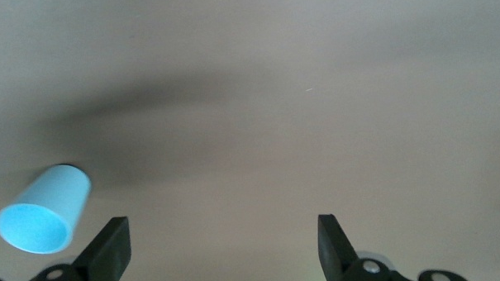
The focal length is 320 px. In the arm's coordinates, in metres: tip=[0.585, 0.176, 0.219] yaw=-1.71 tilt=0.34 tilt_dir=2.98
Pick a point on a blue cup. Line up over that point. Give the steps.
Blue cup: at (38, 223)
Spot straight below the gripper: (236, 70)
Offset right in the picture ≈ -0.237 m
Offset up in the picture ≈ -0.168 m
Picture right, in the arm's axes = (cos(yaw), sin(yaw)) = (cos(-1.71), sin(-1.71)) = (-0.139, -0.990)
Picture up, in the arm's axes = (-sin(yaw), cos(yaw)) = (0.990, -0.139)
Move = offset right · picture right + offset up · picture up = -0.237 · (-0.139, -0.990) + (-0.168) · (0.990, -0.139) = (-0.133, 0.258) m
Target = tip + move = (0.585, 0.176) + (-0.133, 0.258) = (0.452, 0.434) m
Length of the move = √((-0.133)² + 0.258²) = 0.290 m
Lined up before moving (within 0.02 m)? 0.290 ≥ 0.02, so no
